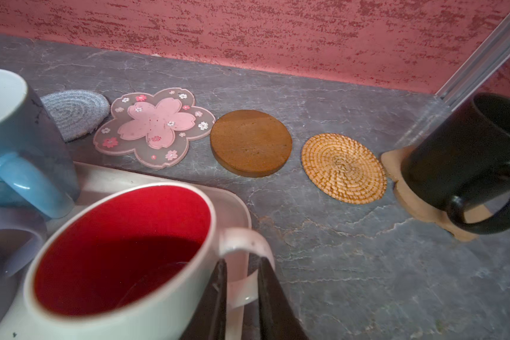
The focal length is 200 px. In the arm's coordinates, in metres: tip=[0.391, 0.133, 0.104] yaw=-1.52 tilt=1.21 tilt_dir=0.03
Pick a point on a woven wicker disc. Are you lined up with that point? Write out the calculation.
Woven wicker disc: at (342, 166)
Where the gripper would land, going straight down: (233, 304)
Error right in the image ≈ 0.137 m
Error up in the image ≈ 0.142 m
Image right, in the arm's axes = (cos(yaw), sin(yaw)) = (cos(-1.52), sin(-1.52)) = (0.051, -0.999)
Image up, in the arm's axes = (-sin(yaw), cos(yaw)) = (0.999, 0.051)
Move = error right × image right + error up × image up = 0.137 × (0.051, -0.999) + 0.142 × (0.999, 0.051) = (0.149, -0.130) m
Goal = tip + move = (0.391, 0.133) + (0.149, -0.130) = (0.540, 0.003) m
Distance to move = √(0.149² + (-0.130)²) = 0.198 m
Lined up (within 0.02 m)? 0.198 ≥ 0.02, so no
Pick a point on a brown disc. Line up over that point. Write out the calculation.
Brown disc: at (251, 139)
Where the gripper would land, going straight down: (233, 304)
Error right in the image ≈ 0.020 m
Error up in the image ≈ 0.169 m
Image right, in the arm's axes = (cos(yaw), sin(yaw)) = (cos(-1.52), sin(-1.52)) = (0.051, -0.999)
Image up, in the arm's axes = (-sin(yaw), cos(yaw)) = (0.999, 0.051)
Move = error right × image right + error up × image up = 0.020 × (0.051, -0.999) + 0.169 × (0.999, 0.051) = (0.170, -0.011) m
Goal = tip + move = (0.391, 0.133) + (0.170, -0.011) = (0.561, 0.122) m
Distance to move = √(0.170² + (-0.011)²) = 0.170 m
Lined up to begin with (within 0.02 m)? 0.170 ≥ 0.02, so no
